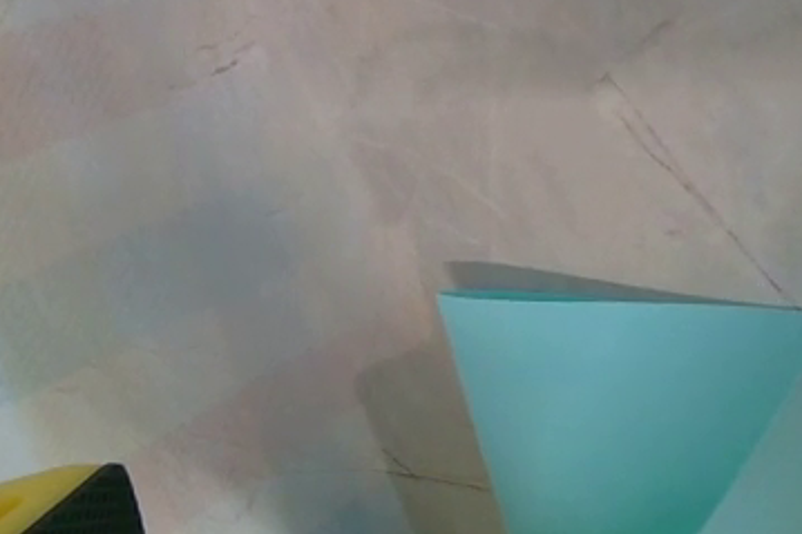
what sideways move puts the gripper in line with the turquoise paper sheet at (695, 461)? right 2.3 cm
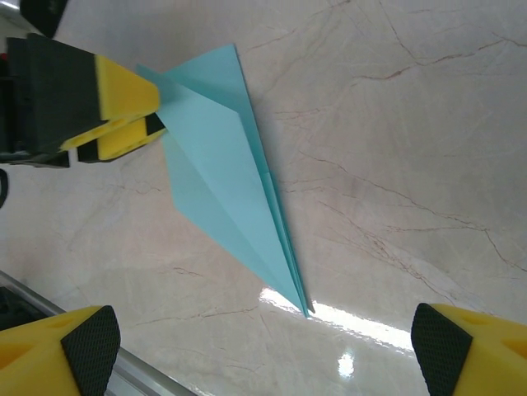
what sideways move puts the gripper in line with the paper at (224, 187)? left 2.6 cm
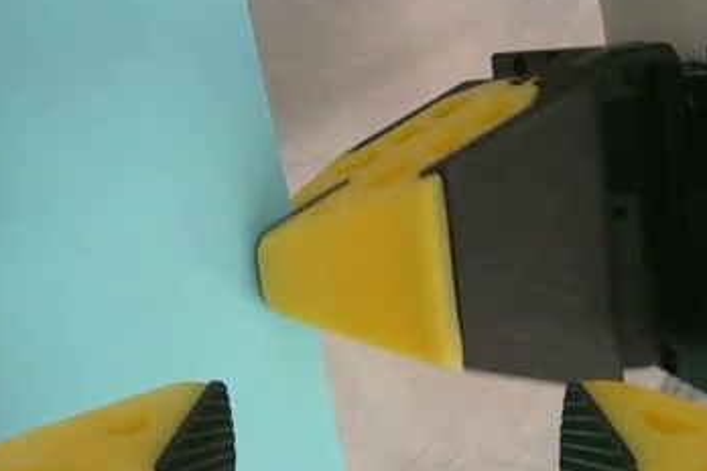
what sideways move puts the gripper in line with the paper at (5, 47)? left 6.1 cm
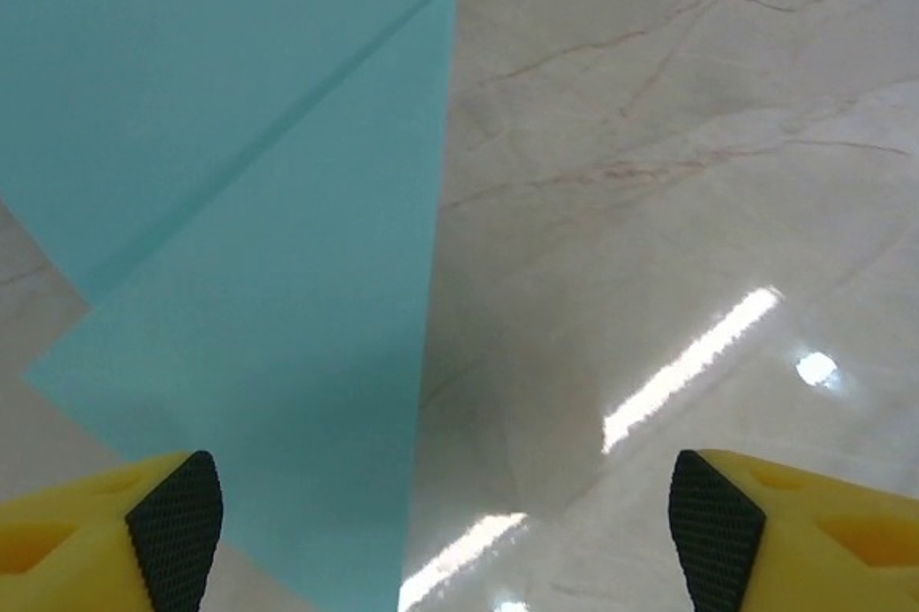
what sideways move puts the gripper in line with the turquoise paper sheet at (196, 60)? left 5.3 cm
